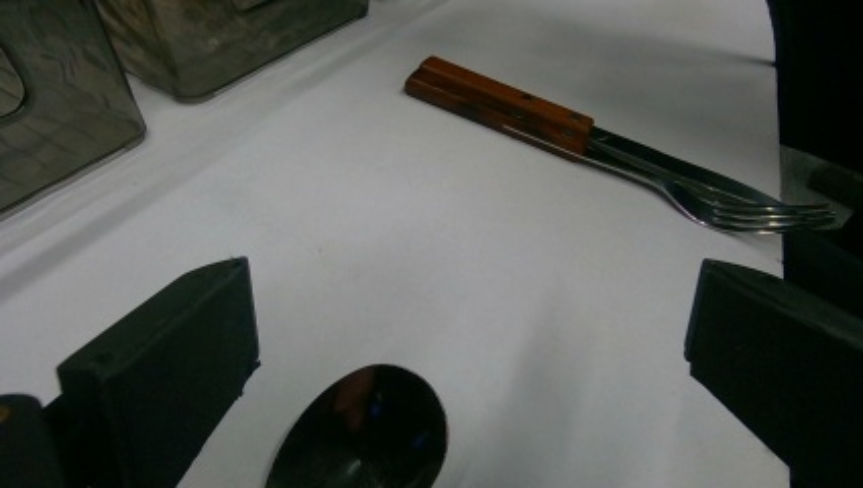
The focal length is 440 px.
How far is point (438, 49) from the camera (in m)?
0.277
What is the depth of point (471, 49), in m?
0.283
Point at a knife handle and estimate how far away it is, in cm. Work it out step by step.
Pixel: (522, 116)
Endpoints: (413, 73), (586, 140)
Span in the image = sqrt((586 - 413)**2 + (140 - 73)**2) = 186 px
True span ~ 9.6 cm
Distance = focal length * true span / span in the image = 440 * 9.6 / 186 = 22.7 cm
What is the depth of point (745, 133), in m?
0.259
